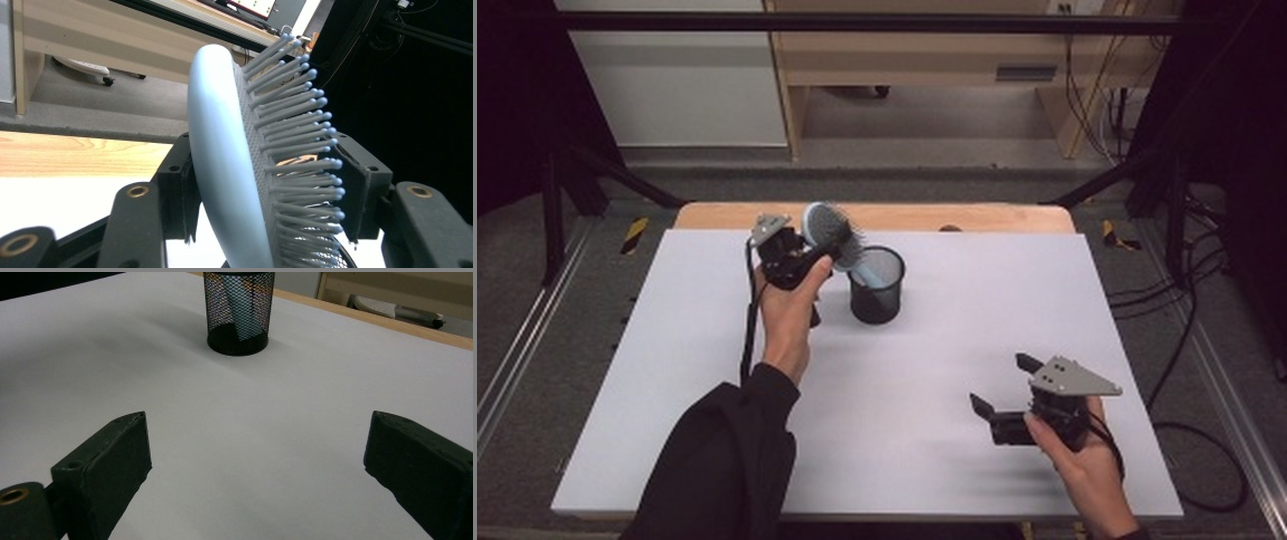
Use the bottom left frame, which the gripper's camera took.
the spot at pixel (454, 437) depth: 0.208 meters
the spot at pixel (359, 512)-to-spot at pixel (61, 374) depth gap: 0.114 meters
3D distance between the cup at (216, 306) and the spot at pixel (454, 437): 0.259 meters
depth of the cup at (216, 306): 0.269 meters
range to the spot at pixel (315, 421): 0.223 meters
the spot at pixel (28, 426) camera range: 0.218 meters
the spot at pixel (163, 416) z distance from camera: 0.228 meters
